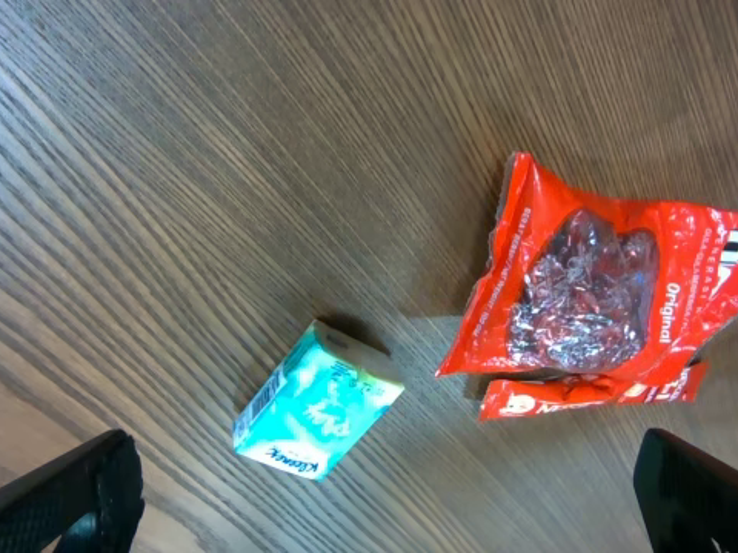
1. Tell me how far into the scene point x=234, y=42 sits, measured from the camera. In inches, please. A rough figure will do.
7 inches.
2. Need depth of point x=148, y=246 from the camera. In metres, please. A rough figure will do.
0.21 metres.
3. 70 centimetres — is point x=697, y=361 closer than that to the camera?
Yes.
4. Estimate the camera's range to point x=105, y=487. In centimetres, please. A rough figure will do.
9 centimetres.
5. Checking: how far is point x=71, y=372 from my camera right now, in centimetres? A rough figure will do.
23 centimetres.
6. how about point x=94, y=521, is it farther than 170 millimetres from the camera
No.
